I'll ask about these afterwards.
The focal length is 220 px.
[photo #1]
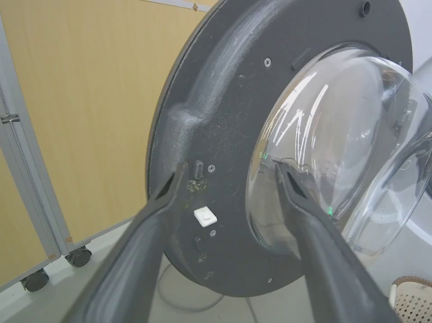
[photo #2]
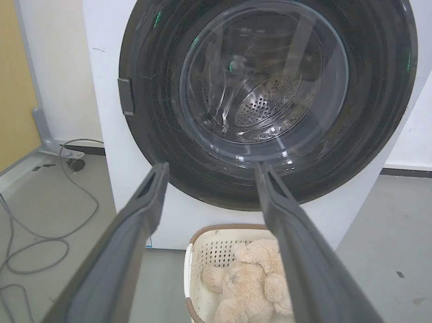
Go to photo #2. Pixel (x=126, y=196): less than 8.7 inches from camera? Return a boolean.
false

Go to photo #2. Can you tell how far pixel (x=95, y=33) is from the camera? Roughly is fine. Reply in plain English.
14 inches or so.

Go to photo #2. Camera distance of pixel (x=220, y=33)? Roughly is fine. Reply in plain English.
Approximately 15 inches.

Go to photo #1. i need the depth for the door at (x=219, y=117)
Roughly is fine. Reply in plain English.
I'd say 8 inches.

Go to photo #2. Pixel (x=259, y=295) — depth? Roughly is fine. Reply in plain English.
Depth: 19 inches.

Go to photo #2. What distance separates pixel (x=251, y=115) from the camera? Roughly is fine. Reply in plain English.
It's 19 inches away.

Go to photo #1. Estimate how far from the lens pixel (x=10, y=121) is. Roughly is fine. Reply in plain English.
About 21 inches.

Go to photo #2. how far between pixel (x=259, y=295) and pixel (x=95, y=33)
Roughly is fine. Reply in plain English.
Best guess: 24 inches.

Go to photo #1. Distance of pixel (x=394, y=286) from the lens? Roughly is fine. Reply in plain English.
The camera is 19 inches from pixel (x=394, y=286).

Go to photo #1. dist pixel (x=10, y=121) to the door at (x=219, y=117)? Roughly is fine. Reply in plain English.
Roughly 23 inches in a straight line.

